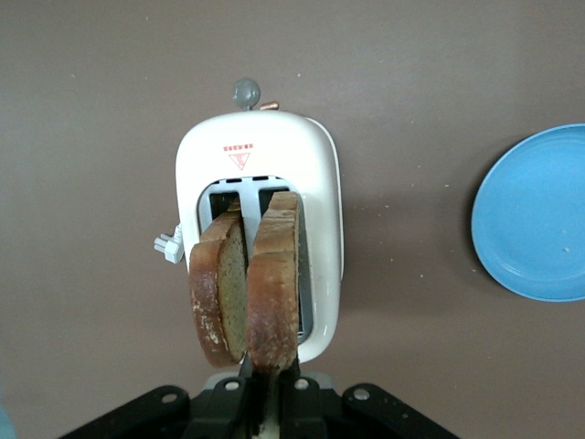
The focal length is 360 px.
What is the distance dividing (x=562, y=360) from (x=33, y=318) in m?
0.74

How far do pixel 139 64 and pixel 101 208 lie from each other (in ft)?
0.64

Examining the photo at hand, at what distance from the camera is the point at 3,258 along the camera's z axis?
20.43 inches

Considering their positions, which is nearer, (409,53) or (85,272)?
(409,53)

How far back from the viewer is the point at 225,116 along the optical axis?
0.28m

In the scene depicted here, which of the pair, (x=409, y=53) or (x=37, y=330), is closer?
(x=409, y=53)

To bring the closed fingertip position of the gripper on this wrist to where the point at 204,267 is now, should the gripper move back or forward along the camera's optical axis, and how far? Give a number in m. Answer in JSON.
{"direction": "forward", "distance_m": 0.069}

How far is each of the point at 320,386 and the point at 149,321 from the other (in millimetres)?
446

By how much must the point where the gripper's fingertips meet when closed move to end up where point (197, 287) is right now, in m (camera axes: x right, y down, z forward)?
(-0.053, -0.020, 0.066)

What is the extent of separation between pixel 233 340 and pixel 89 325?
0.38m

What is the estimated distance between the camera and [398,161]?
0.42 metres

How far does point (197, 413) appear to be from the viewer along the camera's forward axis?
9.8 cm

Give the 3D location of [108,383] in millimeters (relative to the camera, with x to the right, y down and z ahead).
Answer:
(-291, 249, 545)

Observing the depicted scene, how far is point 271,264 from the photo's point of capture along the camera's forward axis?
0.13 meters

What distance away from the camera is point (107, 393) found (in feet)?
1.80

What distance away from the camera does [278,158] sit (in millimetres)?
272

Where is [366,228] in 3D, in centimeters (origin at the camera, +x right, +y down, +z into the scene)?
(8.8, 0.6, 43.8)

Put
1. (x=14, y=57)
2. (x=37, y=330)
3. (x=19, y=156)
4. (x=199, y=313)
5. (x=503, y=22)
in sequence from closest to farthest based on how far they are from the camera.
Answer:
(x=199, y=313) < (x=503, y=22) < (x=14, y=57) < (x=19, y=156) < (x=37, y=330)

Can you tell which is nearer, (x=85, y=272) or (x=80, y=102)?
(x=80, y=102)

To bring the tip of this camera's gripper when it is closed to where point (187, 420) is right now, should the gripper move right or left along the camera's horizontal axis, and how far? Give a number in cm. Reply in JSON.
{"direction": "left", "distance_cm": 2.0}

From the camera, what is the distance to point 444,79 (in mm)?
391

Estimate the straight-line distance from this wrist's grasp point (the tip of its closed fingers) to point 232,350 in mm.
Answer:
99

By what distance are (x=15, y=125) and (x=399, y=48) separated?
0.50 metres

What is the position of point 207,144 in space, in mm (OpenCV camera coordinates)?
(-69, -62, 275)

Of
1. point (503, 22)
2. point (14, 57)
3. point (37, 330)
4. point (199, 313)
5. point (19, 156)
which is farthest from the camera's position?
point (37, 330)

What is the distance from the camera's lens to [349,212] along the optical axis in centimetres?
43.7

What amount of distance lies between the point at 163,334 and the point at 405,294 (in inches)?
13.58
